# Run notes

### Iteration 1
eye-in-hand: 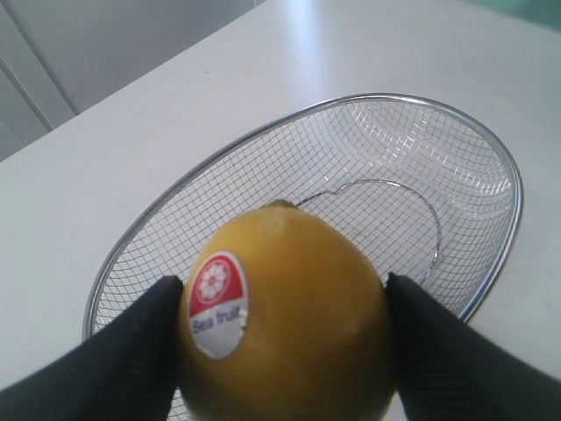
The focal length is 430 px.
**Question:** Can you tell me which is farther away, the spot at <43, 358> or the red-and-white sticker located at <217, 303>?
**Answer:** Checking the spot at <43, 358> against the red-and-white sticker located at <217, 303>, the farther from the camera turns out to be the spot at <43, 358>.

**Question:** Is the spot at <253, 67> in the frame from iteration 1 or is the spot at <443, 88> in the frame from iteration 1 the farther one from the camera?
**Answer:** Seen from the camera, of the spot at <253, 67> in the frame from iteration 1 and the spot at <443, 88> in the frame from iteration 1 the further one is the spot at <253, 67> in the frame from iteration 1.


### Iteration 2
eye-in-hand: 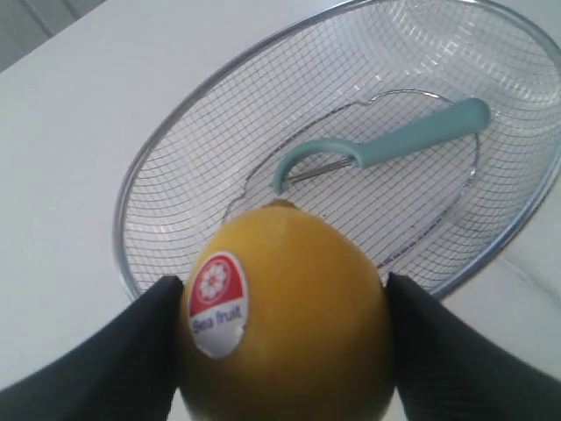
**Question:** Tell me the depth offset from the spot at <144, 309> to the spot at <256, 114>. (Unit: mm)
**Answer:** The depth offset of the spot at <256, 114> relative to the spot at <144, 309> is 247 millimetres.

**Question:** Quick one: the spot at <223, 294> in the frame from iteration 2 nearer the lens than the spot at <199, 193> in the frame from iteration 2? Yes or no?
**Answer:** Yes

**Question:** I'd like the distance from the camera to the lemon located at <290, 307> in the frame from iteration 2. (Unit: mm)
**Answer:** The lemon located at <290, 307> in the frame from iteration 2 has a depth from the camera of 91 millimetres.

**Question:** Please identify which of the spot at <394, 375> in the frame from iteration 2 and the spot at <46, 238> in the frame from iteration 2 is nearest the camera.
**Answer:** Of the spot at <394, 375> in the frame from iteration 2 and the spot at <46, 238> in the frame from iteration 2, the shallower in depth is the spot at <394, 375> in the frame from iteration 2.

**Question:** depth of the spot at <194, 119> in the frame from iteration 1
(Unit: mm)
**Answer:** From where the picture was taken, the spot at <194, 119> in the frame from iteration 1 is about 489 millimetres away.

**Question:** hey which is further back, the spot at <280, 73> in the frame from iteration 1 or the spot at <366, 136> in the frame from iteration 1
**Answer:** Seen from the camera, of the spot at <280, 73> in the frame from iteration 1 and the spot at <366, 136> in the frame from iteration 1 the further one is the spot at <280, 73> in the frame from iteration 1.

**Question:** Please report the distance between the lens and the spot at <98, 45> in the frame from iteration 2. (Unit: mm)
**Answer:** In camera coordinates, the spot at <98, 45> in the frame from iteration 2 has a depth of 461 millimetres.

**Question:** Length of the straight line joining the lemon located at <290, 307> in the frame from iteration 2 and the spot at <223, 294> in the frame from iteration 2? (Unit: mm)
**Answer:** Measured point to point, the lemon located at <290, 307> in the frame from iteration 2 and the spot at <223, 294> in the frame from iteration 2 are 15 millimetres apart.

